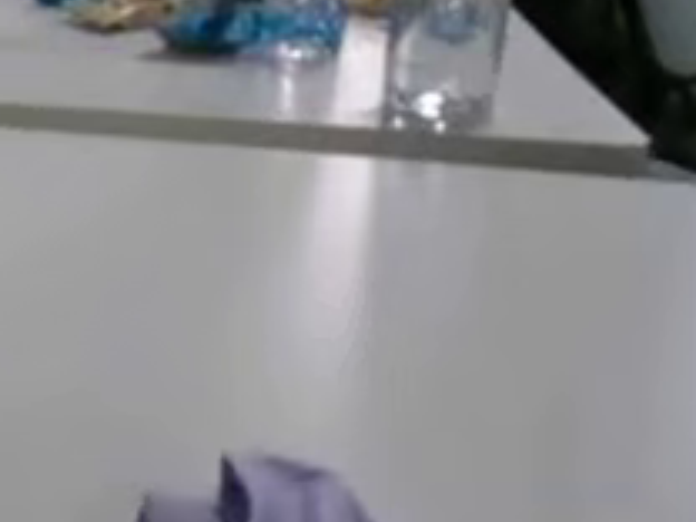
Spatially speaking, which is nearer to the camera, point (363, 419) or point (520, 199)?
point (363, 419)

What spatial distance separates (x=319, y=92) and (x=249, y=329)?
351mm

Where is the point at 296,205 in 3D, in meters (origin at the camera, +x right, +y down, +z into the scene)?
(-0.025, -0.024, 0.505)

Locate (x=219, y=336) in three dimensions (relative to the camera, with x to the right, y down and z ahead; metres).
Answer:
(-0.044, 0.026, 0.371)

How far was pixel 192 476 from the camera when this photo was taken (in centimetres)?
28.9

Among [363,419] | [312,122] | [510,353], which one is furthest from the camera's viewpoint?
[312,122]

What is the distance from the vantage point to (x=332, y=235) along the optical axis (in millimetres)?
473

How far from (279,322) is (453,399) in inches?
2.90

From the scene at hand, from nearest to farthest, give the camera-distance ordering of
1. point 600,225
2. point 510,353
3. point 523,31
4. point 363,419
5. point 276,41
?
point 363,419 < point 510,353 < point 600,225 < point 276,41 < point 523,31

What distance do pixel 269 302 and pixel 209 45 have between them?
439mm

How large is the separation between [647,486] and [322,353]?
0.112m

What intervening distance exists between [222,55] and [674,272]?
0.423 m

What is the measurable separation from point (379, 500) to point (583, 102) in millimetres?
504

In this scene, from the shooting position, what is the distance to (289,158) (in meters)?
0.569

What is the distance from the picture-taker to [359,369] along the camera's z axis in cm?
35.6

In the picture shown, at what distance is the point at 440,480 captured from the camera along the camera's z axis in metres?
0.300

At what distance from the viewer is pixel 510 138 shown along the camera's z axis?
64.4 cm

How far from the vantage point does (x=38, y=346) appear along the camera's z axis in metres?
0.352

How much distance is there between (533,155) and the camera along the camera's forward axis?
0.646 metres

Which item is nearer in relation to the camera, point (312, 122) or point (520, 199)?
point (520, 199)

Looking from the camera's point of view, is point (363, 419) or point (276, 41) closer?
point (363, 419)

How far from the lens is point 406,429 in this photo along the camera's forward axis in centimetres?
32.4

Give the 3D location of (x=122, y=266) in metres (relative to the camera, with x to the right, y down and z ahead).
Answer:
(-0.087, 0.002, 0.420)
